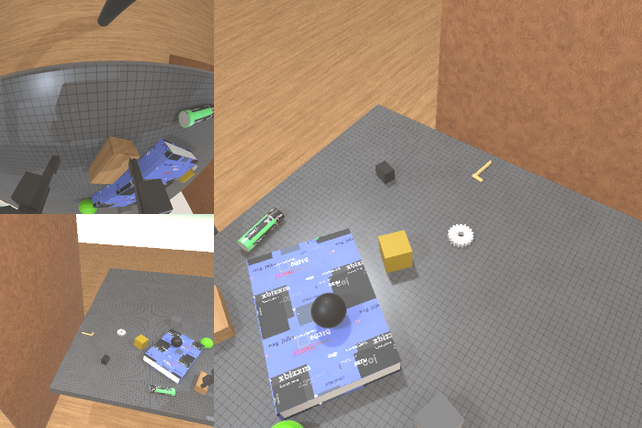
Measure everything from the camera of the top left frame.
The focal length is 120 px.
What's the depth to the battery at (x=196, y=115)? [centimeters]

Estimated at 11.1 cm.

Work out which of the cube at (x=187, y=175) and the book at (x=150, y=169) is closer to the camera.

That would be the book.

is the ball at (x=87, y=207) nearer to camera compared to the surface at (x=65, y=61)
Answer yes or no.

yes

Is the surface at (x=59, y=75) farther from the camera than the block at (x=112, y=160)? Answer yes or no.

no

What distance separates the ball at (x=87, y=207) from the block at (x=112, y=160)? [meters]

Somewhere around 0.187 m.

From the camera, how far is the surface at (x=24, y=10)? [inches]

About 19.2 in from the camera.

